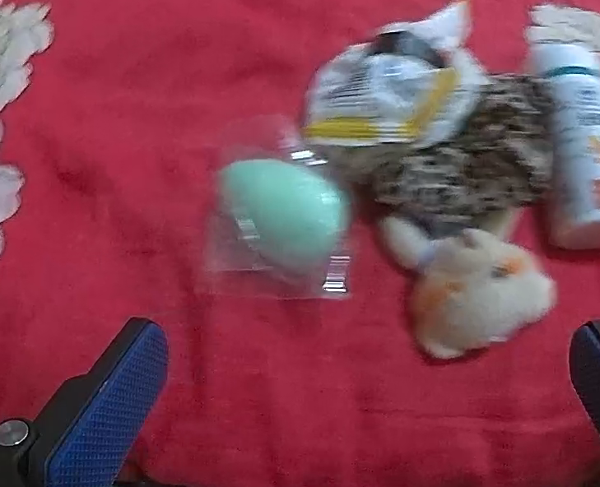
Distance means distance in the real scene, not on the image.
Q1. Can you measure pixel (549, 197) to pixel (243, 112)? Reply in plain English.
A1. In the real scene, pixel (549, 197) and pixel (243, 112) are separated by 162 mm, point to point.

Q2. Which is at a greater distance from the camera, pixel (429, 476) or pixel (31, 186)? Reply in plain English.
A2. Of the two, pixel (429, 476) and pixel (31, 186), the farther is pixel (31, 186).

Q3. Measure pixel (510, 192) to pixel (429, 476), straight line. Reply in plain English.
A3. The direct distance between pixel (510, 192) and pixel (429, 476) works out to 126 mm.

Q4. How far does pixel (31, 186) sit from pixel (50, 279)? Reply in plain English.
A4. The Euclidean distance from pixel (50, 279) to pixel (31, 186) measures 52 mm.

